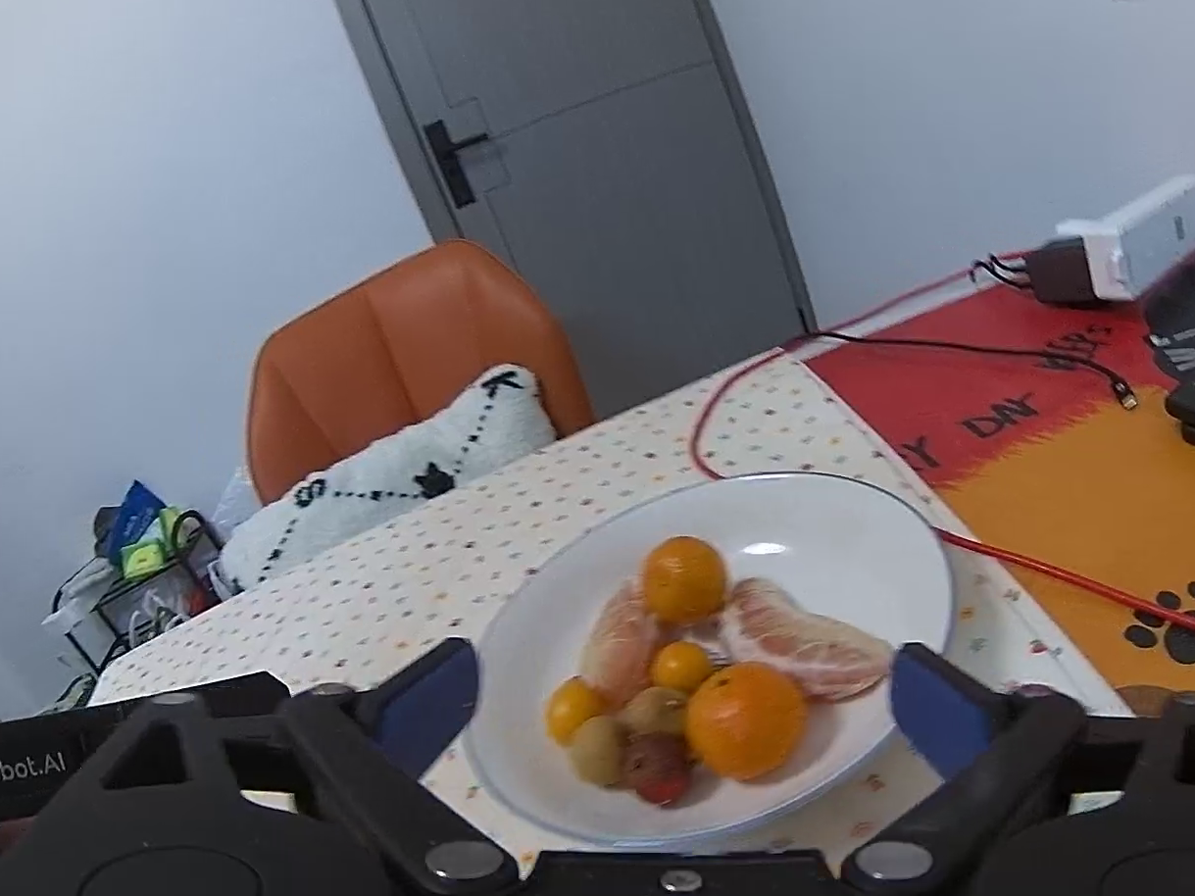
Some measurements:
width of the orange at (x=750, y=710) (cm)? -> ~4.0 centimeters
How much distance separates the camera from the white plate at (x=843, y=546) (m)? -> ~0.323 meters
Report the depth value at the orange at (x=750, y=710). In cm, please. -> ~24.4 centimeters
